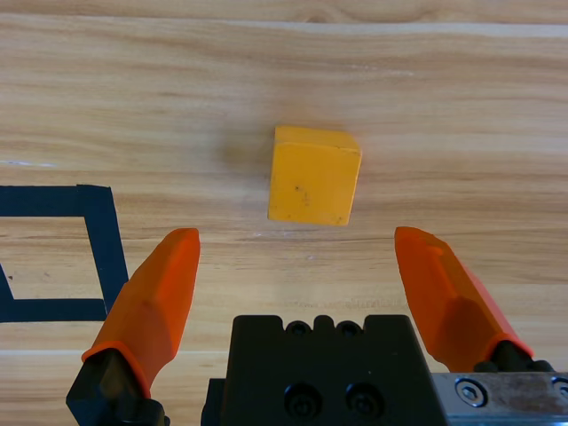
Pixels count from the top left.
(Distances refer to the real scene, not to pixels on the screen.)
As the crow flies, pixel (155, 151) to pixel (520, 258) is 24.2 cm.
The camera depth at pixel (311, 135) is 17.4 cm.
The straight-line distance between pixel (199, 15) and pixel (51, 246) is 16.6 cm.
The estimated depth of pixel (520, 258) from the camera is 23.1 cm.
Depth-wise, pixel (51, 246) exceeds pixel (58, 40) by 5.0 cm.
